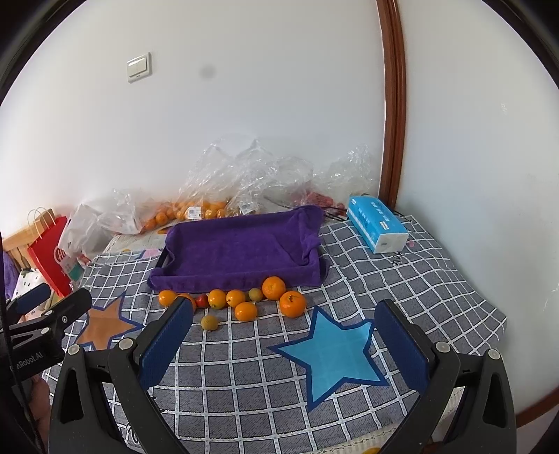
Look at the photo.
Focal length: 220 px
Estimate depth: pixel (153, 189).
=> 24.4 inches
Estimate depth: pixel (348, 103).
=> 21.7 inches
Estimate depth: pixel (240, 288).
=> 14.6 inches
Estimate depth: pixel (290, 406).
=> 8.3 inches
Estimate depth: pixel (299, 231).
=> 19.0 inches
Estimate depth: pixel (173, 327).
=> 3.3 inches
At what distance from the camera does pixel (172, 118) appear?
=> 20.1 inches
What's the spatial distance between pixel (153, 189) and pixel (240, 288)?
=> 19.9 inches
